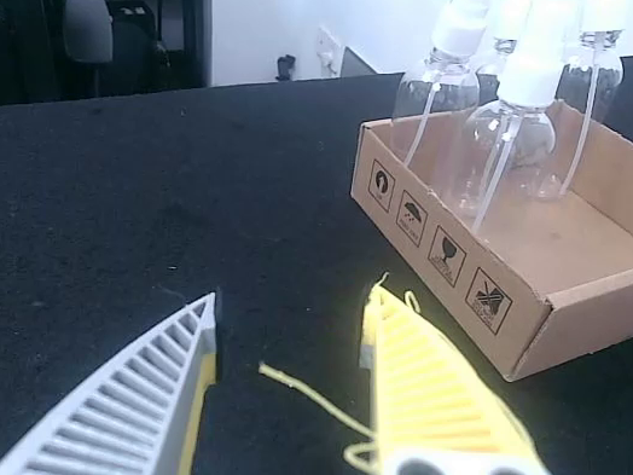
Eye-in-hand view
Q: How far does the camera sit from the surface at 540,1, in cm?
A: 22.0 cm
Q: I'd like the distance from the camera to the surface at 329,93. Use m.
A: 0.463 m
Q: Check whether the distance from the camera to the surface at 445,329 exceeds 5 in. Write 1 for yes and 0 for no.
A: 1
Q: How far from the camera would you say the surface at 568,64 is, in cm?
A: 31.9 cm
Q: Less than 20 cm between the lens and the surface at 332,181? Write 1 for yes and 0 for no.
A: 0
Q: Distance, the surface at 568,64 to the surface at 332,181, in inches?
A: 6.0 in
